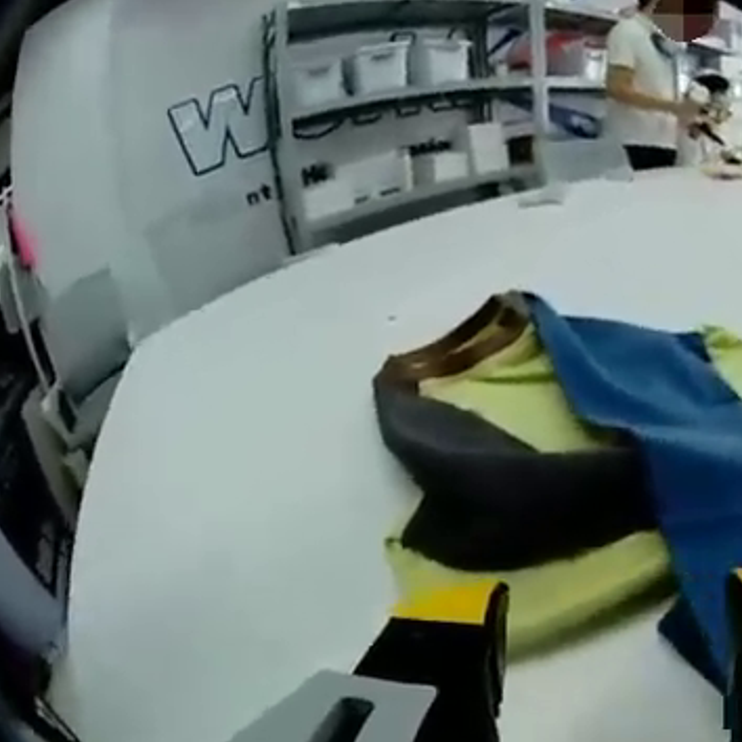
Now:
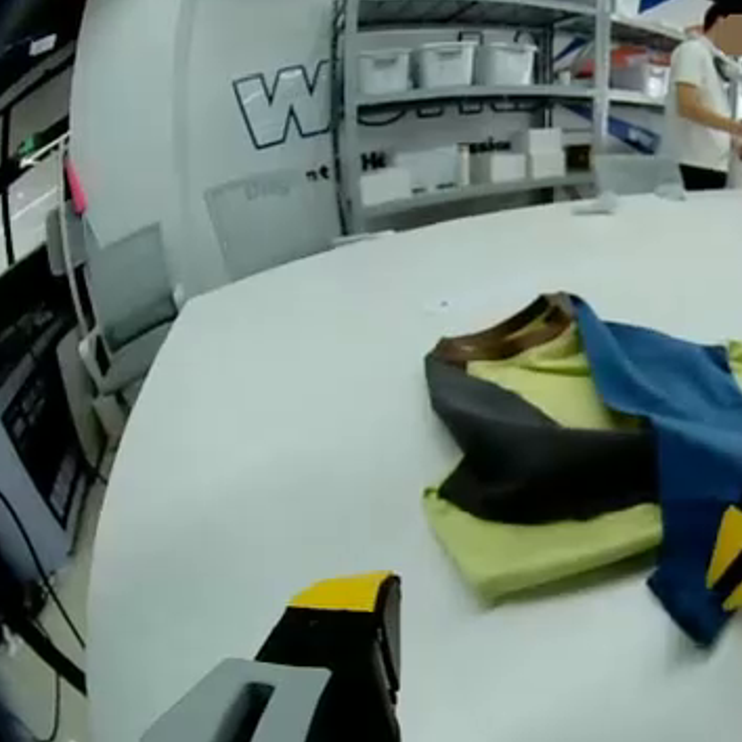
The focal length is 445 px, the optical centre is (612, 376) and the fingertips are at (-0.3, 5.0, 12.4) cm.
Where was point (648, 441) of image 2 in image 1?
[634, 457]
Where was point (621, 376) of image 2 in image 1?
[591, 379]
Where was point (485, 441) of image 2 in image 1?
[446, 475]
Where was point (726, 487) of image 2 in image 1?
[733, 500]
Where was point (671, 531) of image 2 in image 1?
[678, 561]
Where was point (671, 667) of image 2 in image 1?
[688, 717]
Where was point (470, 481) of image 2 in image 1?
[435, 524]
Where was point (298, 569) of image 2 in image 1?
[271, 644]
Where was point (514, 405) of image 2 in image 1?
[475, 427]
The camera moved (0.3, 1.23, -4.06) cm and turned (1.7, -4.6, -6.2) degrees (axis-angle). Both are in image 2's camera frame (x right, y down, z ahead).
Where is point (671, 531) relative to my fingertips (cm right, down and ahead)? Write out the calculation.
In image 1: (678, 561)
Lens distortion: too large to triangulate
Depth ≈ 22.8 cm
Right of the camera ≈ 3.2 cm
Down from the camera ≈ 8.3 cm
From the fingertips = (right, down, depth) - fingertips = (3.2, 8.3, 22.8) - (-0.3, 5.0, 12.4) = (3.5, 3.3, 10.4) cm
If I closed now, would that point be between the fingertips? no
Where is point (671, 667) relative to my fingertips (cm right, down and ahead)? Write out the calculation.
In image 1: (688, 717)
Lens distortion: too large to triangulate
Depth ≈ 18.2 cm
Right of the camera ≈ 2.9 cm
Down from the camera ≈ 14.2 cm
From the fingertips = (right, down, depth) - fingertips = (2.9, 14.2, 18.2) - (-0.3, 5.0, 12.4) = (3.2, 9.2, 5.8) cm
If I closed now, would that point be between the fingertips? no
